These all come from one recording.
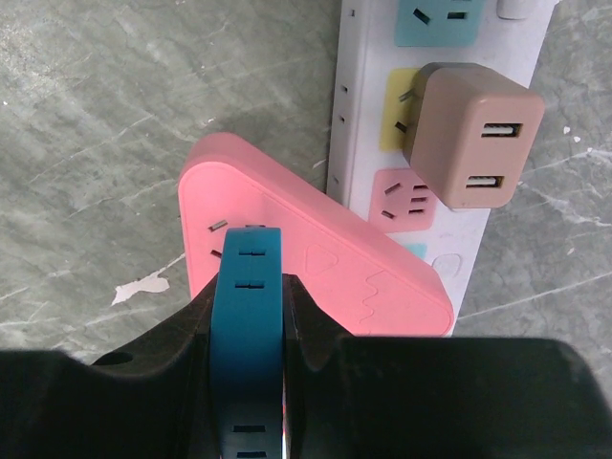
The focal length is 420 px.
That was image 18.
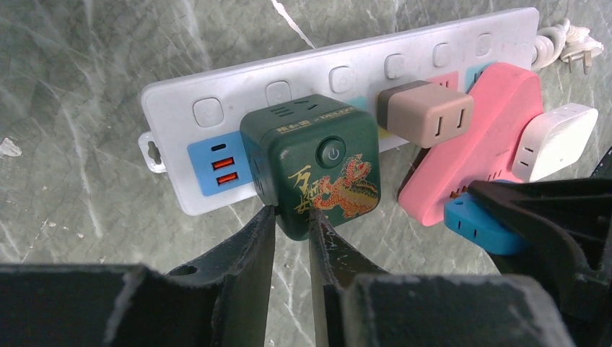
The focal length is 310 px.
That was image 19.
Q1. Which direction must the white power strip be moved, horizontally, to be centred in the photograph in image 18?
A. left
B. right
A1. A. left

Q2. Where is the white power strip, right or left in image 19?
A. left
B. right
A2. A. left

